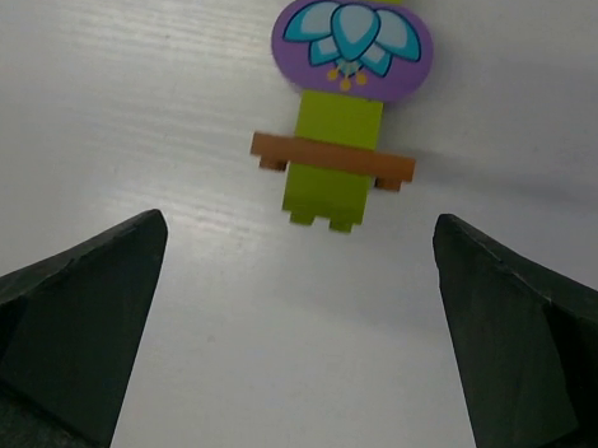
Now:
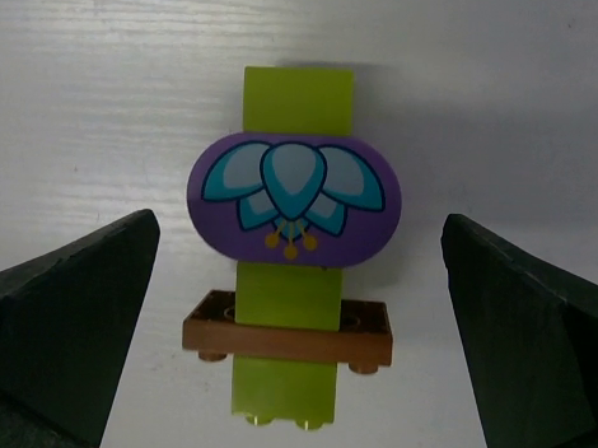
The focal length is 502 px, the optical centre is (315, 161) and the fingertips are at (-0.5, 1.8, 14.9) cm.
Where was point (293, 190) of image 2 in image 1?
[353, 39]
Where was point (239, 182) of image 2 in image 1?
[313, 29]
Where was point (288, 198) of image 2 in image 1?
[348, 44]
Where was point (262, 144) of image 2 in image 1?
[334, 3]
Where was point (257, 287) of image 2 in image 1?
[316, 109]
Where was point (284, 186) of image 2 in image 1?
[346, 35]
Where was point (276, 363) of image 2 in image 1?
[322, 170]
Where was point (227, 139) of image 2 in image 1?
out of view
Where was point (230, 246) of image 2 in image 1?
[300, 76]
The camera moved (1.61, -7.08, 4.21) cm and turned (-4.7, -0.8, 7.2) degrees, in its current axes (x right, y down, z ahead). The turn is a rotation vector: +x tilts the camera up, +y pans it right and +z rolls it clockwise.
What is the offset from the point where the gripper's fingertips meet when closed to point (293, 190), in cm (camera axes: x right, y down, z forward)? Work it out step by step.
Match in image 1: (353, 39)
Lens distortion: small
With the camera's turn undone = (353, 39) rotated by (4.7, 0.8, -7.2) degrees = (342, -10)
Parallax in y = -10 - 190 = -200 px
Pixels from centre = -10 - 161 = -171 px
Depth = (focal length * move down - pixels from centre * move ahead) / parallax = (502 * (-7.08) - (-171) * 4.21) / (-200) = (-3554.16 - (-719.91)) / (-200) = -2834.25 / (-200) = 14.2 cm
Right of the camera = (x - centre x) * depth / focal length = (293 - 315) * 14.2 / 502 = -0.6 cm
Down from the camera = (y - centre y) * depth / focal length = (190 - 161) * 14.2 / 502 = 0.8 cm
From the fingertips = (right, down, depth) - fingertips = (-0.6, 0.8, 14.2) - (-0.5, 1.8, 14.9) = (-0.1, -1.0, -0.7) cm
If I closed now, would that point be between the fingertips? maybe
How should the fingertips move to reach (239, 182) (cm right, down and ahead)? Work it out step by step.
Match in image 1: (313, 29)
Lens distortion: small
With the camera's turn undone = (313, 29) rotated by (4.7, 0.8, -7.2) degrees = (300, -15)
Parallax in y = -15 - 182 = -197 px
Pixels from centre = -15 - 161 = -176 px
Depth = (focal length * move down - pixels from centre * move ahead) / parallax = (502 * (-7.08) - (-176) * 4.21) / (-197) = (-3554.16 - (-740.96)) / (-197) = -2813.2 / (-197) = 14.3 cm
Right of the camera = (x - centre x) * depth / focal length = (239 - 315) * 14.3 / 502 = -2.2 cm
Down from the camera = (y - centre y) * depth / focal length = (182 - 161) * 14.3 / 502 = 0.6 cm
From the fingertips = (right, down, depth) - fingertips = (-2.2, 0.6, 14.3) - (-0.5, 1.8, 14.9) = (-1.7, -1.2, -0.6) cm
If I closed now, would that point be between the fingertips? maybe
